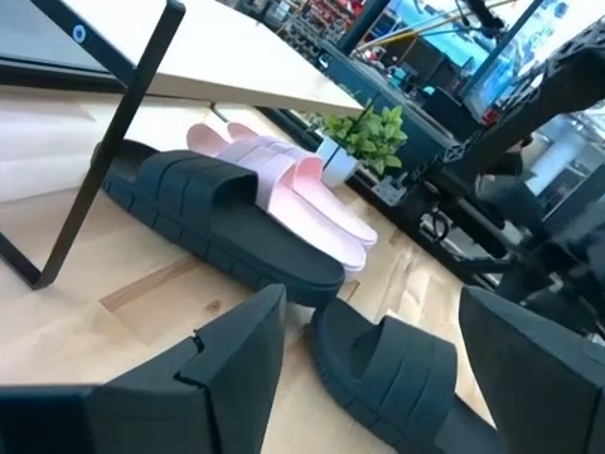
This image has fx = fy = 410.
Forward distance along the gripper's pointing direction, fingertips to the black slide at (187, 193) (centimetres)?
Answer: ~22.7 centimetres
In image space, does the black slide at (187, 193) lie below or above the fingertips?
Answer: above
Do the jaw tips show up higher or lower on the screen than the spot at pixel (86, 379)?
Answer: higher
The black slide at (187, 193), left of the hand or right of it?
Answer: left
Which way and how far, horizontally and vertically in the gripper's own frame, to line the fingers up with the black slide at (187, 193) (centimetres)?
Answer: 13.4 centimetres left, 3.0 centimetres down
